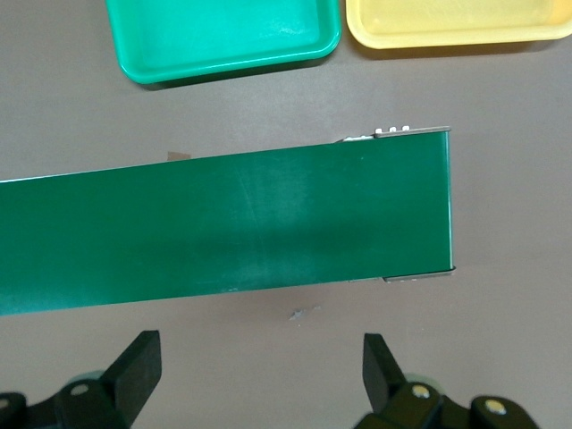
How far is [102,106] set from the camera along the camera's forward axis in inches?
16.49

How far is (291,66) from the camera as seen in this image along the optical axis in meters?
0.41

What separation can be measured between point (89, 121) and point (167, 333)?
0.29m

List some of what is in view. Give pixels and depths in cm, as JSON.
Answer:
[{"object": "green tray", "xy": [224, 30], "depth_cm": 40.2}, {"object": "belt", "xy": [224, 228], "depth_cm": 37.0}, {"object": "yellow tray", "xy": [447, 21], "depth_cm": 39.7}]

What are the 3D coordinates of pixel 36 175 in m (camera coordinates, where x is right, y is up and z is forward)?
(-0.320, 0.051, 0.434)

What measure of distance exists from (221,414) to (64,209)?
1.130ft

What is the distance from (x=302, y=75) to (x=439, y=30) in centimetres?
16.6

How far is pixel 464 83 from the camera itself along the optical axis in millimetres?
411

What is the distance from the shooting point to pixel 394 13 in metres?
0.40

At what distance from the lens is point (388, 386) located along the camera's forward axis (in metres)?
0.11

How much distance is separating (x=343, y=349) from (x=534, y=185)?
0.32m

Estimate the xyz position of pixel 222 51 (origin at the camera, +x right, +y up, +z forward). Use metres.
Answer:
(-0.078, 0.194, 0.405)

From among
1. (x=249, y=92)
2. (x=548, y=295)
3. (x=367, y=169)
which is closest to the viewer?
(x=367, y=169)

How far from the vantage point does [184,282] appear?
37.9cm

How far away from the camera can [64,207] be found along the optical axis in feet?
1.21

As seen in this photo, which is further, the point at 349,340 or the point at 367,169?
the point at 349,340

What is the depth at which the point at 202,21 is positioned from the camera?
0.40 metres

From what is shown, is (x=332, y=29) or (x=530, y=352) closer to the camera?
(x=332, y=29)
